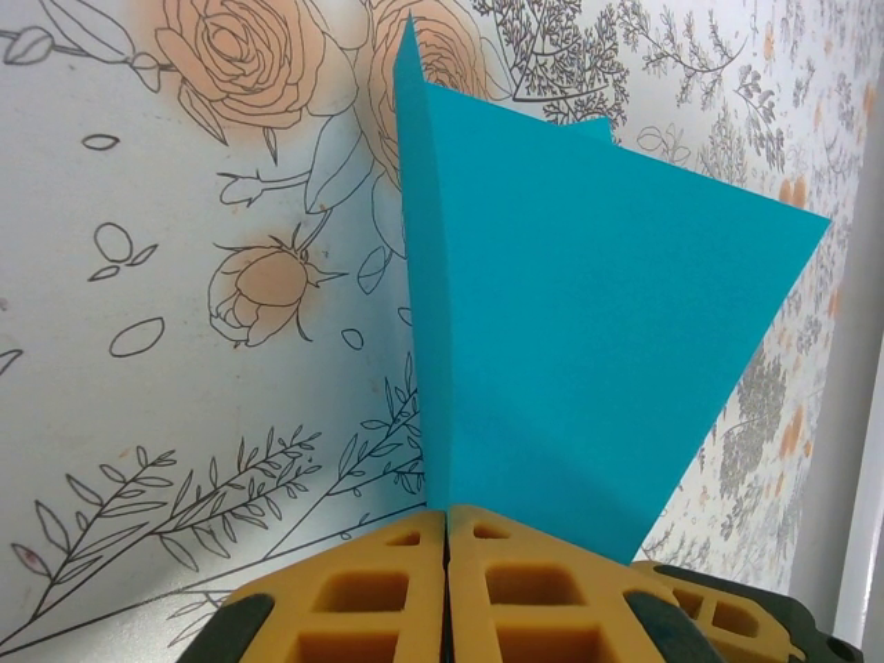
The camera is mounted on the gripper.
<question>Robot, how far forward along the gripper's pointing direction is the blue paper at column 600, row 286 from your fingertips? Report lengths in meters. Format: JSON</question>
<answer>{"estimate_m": 0.027}</answer>
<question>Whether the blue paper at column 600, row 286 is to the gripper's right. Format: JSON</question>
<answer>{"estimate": true}</answer>
